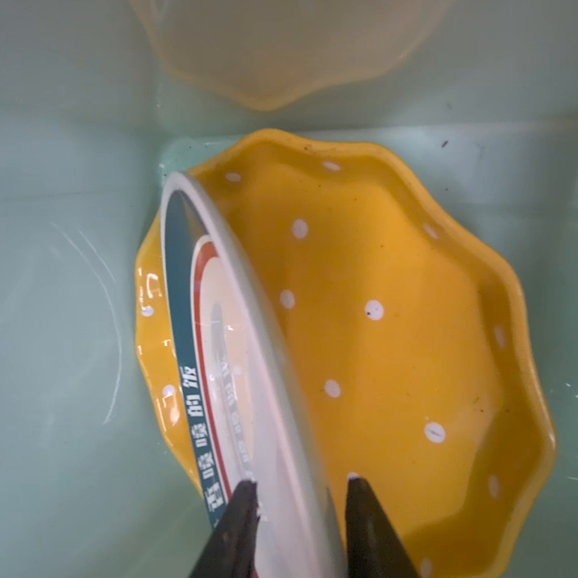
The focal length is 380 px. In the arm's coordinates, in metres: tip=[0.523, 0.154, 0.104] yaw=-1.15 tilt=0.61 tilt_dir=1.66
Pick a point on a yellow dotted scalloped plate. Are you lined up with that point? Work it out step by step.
Yellow dotted scalloped plate: pixel (398, 342)
Where the gripper would land if lowered straight down: (397, 370)
Error right in the image ≈ -0.001 m
Error up in the image ≈ 0.012 m
Image right, in the arm's axes = (cos(yaw), sin(yaw)) = (cos(-1.15), sin(-1.15)) = (0.408, -0.913)
Image up, in the arm's axes = (-sin(yaw), cos(yaw)) = (0.913, 0.408)
Move = error right * image right + error up * image up = -0.001 * (0.408, -0.913) + 0.012 * (0.913, 0.408) = (0.011, 0.006) m
Goal = tip + move = (0.523, 0.154) + (0.011, 0.006) = (0.534, 0.160) m
Length of the move = sqrt(0.011^2 + 0.006^2) = 0.013 m
Lined up (within 0.02 m)? 0.013 < 0.02, so yes
